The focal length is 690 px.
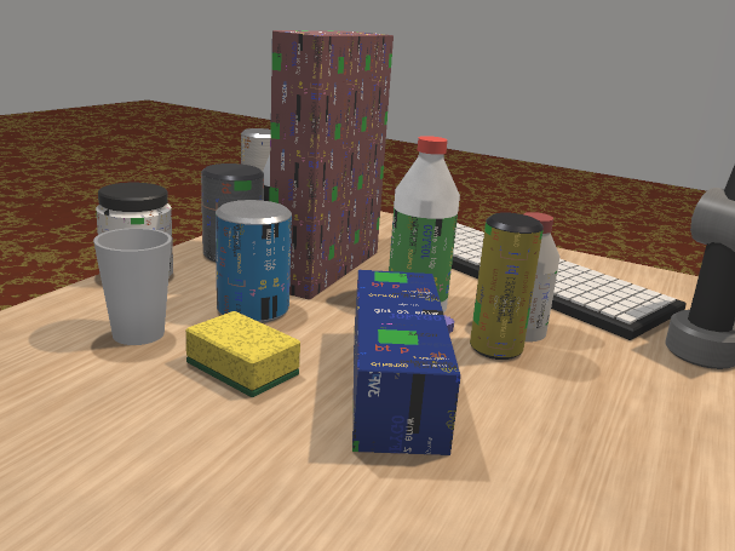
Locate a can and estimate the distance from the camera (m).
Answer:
(253,258), 0.670 m

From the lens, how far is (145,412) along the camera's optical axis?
1.779 ft

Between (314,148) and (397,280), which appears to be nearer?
(397,280)

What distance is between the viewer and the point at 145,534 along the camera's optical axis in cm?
42.1

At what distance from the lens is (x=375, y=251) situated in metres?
0.919

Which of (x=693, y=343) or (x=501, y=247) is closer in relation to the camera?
(x=501, y=247)

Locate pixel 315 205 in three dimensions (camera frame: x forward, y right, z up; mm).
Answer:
(727, -54, 74)

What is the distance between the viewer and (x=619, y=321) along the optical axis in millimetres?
729

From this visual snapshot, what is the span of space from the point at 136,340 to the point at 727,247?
558 millimetres

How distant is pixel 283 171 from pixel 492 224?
23.5 cm

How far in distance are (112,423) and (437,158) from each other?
0.389 m

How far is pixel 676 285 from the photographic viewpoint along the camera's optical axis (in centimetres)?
88.6

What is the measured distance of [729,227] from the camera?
0.628 meters

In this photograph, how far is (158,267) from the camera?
62.1 centimetres

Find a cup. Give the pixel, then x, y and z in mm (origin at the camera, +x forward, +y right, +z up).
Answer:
(135, 282), at (614, -203, -6)

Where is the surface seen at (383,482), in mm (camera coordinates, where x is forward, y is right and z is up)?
(478, 11, -143)

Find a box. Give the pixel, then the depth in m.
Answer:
(328, 148), 0.728 m

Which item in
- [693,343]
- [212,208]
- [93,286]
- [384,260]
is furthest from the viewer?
[384,260]

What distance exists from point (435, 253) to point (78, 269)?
87.84 inches

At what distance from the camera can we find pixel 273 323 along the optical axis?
702mm

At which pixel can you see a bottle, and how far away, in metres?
(426, 217), 0.699 metres
